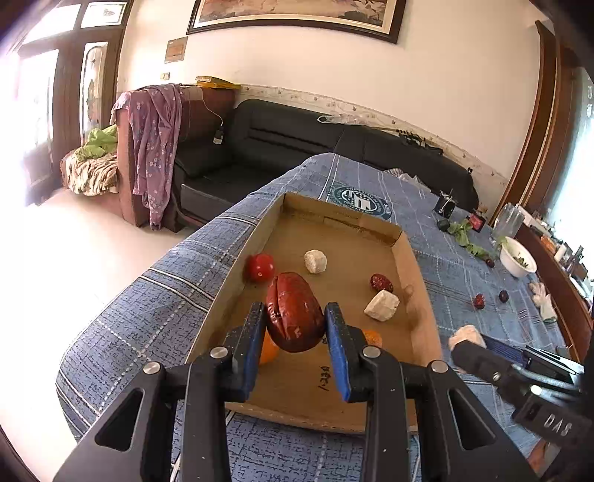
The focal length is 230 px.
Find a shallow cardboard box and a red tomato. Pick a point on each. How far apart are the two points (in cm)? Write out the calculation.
Shallow cardboard box: at (293, 392), depth ≈ 15.5 cm
Red tomato: at (260, 265), depth ≈ 22.6 cm
Offset in the image plane ≈ 10.2 cm
Depth offset = 22.6 − 15.5 = 7.1 cm
Total distance = √(offset in the image plane² + depth offset²) = √(10.2² + 7.1²) = 12.4 cm
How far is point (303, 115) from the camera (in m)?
1.345
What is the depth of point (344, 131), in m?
1.294
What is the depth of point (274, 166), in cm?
142.2
